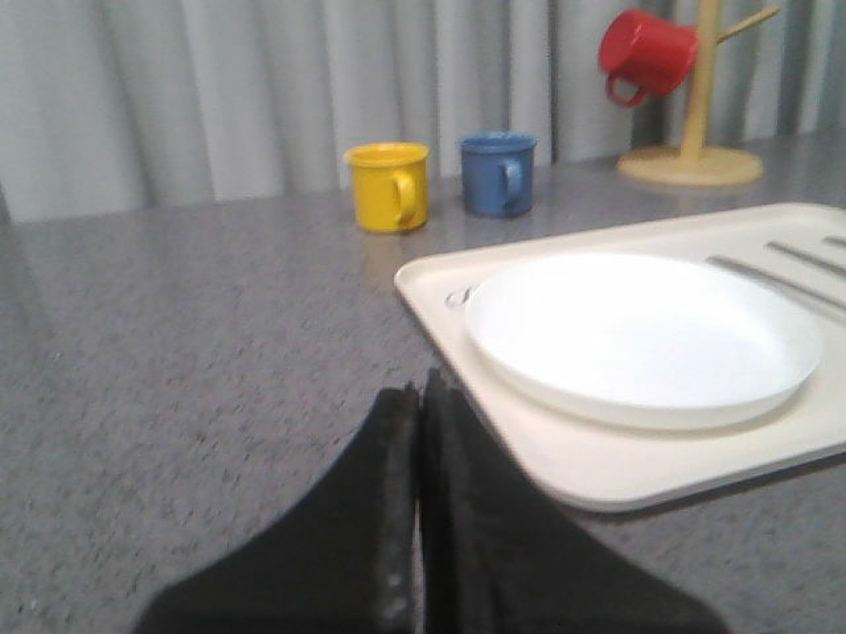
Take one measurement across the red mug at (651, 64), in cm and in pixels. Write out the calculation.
Physical size ≈ 9.1 cm
Endpoints: (601, 48), (685, 75)
Apparent size = √((685 - 601)² + (75 - 48)²) = 88 px
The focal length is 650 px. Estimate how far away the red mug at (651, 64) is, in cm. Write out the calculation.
Distance = focal length · physical size / apparent size = 650 · 9.1 / 88 = 67.2 cm
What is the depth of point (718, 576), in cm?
22.9
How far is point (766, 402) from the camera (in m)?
0.294
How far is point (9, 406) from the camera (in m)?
0.351
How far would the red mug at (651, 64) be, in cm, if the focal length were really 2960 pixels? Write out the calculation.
Distance = focal length · physical size / apparent size = 2960 · 9.1 / 88 = 306.1 cm
